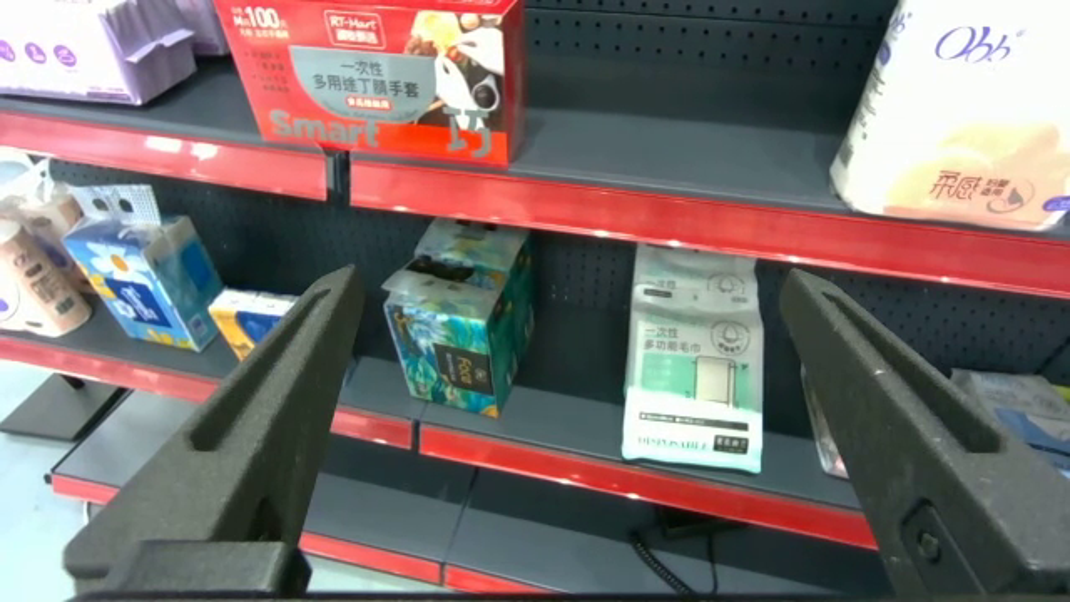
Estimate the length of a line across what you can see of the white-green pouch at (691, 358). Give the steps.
Physical size ≈ 16.4 cm
Edges: (629, 354), (761, 364)
Apparent size = √((761 - 629)² + (364 - 354)²) = 132 px
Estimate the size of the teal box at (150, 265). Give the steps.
Physical size ≈ 18.8 cm
Edges: (120, 222), (205, 345)
Apparent size = √((205 - 120)² + (345 - 222)²) = 150 px
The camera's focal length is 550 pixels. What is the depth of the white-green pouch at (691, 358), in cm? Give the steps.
Depth = focal length × physical size / apparent size = 550 × 16.4 / 132 = 68.3 cm
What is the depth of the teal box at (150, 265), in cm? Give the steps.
Depth = focal length × physical size / apparent size = 550 × 18.8 / 150 = 68.9 cm
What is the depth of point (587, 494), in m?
0.987
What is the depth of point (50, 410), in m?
1.137
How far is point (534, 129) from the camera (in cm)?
50.5
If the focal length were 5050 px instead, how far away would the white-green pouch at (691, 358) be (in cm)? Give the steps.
Depth = focal length × physical size / apparent size = 5050 × 16.4 / 132 = 627.4 cm
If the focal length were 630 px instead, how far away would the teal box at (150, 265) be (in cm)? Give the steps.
Depth = focal length × physical size / apparent size = 630 × 18.8 / 150 = 79.0 cm
